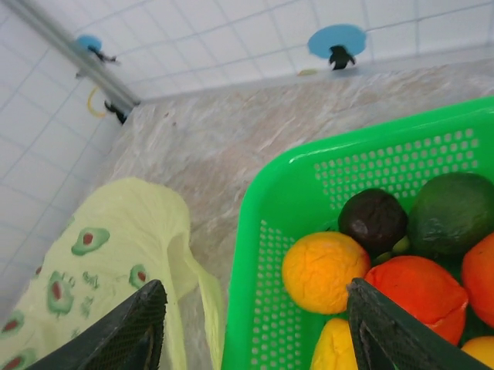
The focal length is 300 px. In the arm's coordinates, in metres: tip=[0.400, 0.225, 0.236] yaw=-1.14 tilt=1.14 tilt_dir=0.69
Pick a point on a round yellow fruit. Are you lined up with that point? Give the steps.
Round yellow fruit: at (333, 354)
Where the gripper would land if lowered straight down: (385, 359)
Gap right in the image ~ -0.028 m
Gap up in the image ~ 0.001 m
Image right, in the arm's axes = (cos(yaw), sin(yaw)) = (cos(-1.14), sin(-1.14)) = (0.418, -0.909)
Image up, in the arm's axes = (-sin(yaw), cos(yaw)) = (0.909, 0.418)
Move = gap right * image right + gap up * image up = -0.028 * (0.418, -0.909) + 0.001 * (0.909, 0.418) = (-0.011, 0.026) m
Goal = tip + move = (0.400, 0.225) + (-0.011, 0.026) = (0.389, 0.251) m
Length of the move = sqrt((-0.011)**2 + 0.026**2) = 0.028 m
Lined up (within 0.02 m)? 0.028 >= 0.02, so no
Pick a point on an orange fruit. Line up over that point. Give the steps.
Orange fruit: at (321, 264)
Where the gripper would land if lowered straight down: (385, 359)
Gap right in the image ~ -0.022 m
Gap up in the image ~ 0.064 m
Image right, in the arm's axes = (cos(yaw), sin(yaw)) = (cos(-1.14), sin(-1.14)) = (0.418, -0.909)
Image up, in the arm's axes = (-sin(yaw), cos(yaw)) = (0.909, 0.418)
Move = gap right * image right + gap up * image up = -0.022 * (0.418, -0.909) + 0.064 * (0.909, 0.418) = (0.049, 0.047) m
Goal = tip + move = (0.400, 0.225) + (0.049, 0.047) = (0.449, 0.272) m
Length of the move = sqrt(0.049**2 + 0.047**2) = 0.068 m
Lined up before moving (within 0.02 m)? 0.068 >= 0.02, so no
